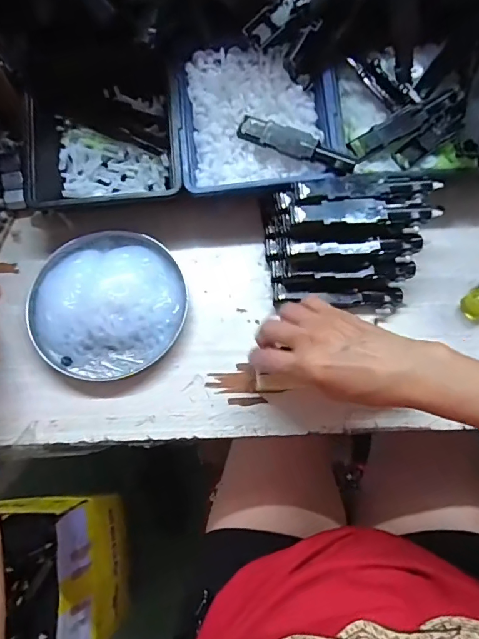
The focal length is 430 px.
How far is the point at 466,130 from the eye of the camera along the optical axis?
0.392 meters

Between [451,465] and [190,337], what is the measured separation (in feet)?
1.189

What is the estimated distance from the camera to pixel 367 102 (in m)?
0.430

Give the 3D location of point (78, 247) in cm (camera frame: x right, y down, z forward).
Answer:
(-16.0, -7.2, 43.0)

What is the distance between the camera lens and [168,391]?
394mm

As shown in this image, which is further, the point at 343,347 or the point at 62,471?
the point at 62,471

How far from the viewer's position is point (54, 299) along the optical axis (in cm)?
40.2

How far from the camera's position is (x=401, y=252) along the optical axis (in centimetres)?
38.2

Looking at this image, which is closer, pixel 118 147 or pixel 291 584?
pixel 291 584

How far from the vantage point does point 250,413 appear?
0.388 metres

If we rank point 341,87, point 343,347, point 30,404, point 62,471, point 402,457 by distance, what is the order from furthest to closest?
point 62,471 → point 402,457 → point 341,87 → point 30,404 → point 343,347

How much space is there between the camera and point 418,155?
0.415 metres

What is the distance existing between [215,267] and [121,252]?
91 millimetres

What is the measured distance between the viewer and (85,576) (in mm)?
651

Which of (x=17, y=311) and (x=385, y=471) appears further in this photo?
(x=385, y=471)

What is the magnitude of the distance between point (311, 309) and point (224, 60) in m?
0.271

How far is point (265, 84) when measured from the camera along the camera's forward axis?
424 millimetres

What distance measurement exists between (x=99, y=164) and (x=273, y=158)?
0.602ft

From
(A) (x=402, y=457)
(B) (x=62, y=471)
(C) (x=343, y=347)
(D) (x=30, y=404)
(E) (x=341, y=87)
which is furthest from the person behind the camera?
(B) (x=62, y=471)

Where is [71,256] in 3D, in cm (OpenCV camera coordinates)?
(-16.5, -6.2, 42.5)

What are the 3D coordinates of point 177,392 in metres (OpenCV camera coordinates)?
(-0.056, 0.066, 0.393)

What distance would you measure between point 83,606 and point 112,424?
0.422 metres

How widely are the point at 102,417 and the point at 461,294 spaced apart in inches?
13.99
